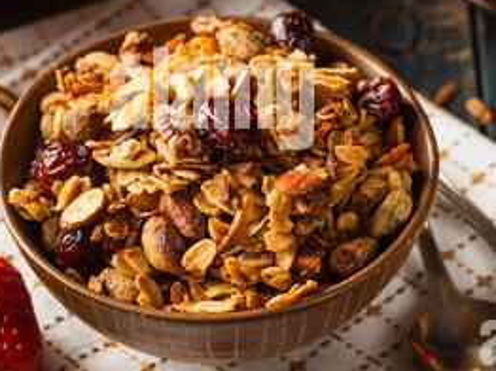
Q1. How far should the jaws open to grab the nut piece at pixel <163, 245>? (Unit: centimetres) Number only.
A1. 1.1

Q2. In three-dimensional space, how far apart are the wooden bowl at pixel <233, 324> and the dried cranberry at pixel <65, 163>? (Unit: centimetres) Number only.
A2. 7.5

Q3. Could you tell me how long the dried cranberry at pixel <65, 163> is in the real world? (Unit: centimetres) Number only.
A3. 1.9

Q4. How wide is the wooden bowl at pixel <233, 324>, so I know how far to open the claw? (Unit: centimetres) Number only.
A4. 11.5

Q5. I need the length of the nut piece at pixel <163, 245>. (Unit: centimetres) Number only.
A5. 1.7

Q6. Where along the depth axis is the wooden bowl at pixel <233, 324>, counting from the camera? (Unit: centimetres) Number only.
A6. 47.8

